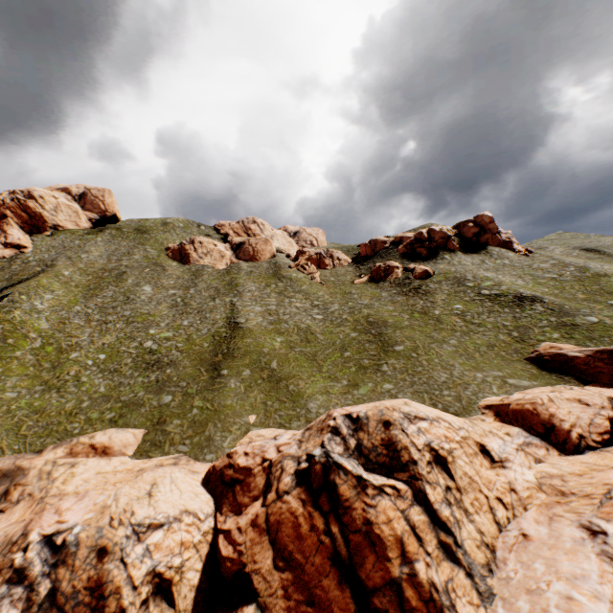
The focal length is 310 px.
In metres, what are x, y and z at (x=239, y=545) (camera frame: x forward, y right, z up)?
(16.42, -3.57, -12.80)

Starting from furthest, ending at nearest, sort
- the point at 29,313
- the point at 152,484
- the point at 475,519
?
the point at 29,313, the point at 152,484, the point at 475,519

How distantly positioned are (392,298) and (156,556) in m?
44.2

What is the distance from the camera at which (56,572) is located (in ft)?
47.1

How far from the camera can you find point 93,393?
34906 millimetres

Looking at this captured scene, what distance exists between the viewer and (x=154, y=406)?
105 ft

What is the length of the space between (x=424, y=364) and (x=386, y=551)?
21273mm

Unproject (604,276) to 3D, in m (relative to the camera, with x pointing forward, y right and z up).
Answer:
(46.72, 45.48, 4.60)

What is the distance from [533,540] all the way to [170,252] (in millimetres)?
75063

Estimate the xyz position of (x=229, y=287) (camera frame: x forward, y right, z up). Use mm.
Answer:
(57375, -14433, 3496)

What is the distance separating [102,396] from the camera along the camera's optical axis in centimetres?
3453

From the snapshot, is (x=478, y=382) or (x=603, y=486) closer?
(x=603, y=486)

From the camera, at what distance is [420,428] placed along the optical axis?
19.0m

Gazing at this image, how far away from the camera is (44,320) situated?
4434cm

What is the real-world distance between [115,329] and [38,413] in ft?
53.9

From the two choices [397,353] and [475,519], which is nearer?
[475,519]

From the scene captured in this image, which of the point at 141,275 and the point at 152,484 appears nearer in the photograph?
the point at 152,484

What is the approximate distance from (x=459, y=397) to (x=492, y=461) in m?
7.83

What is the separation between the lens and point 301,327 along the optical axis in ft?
147

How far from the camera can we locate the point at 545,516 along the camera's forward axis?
16.4m

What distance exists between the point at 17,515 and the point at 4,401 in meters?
18.5

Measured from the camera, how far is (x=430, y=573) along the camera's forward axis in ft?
45.9

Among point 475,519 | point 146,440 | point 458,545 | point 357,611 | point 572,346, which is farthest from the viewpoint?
point 572,346
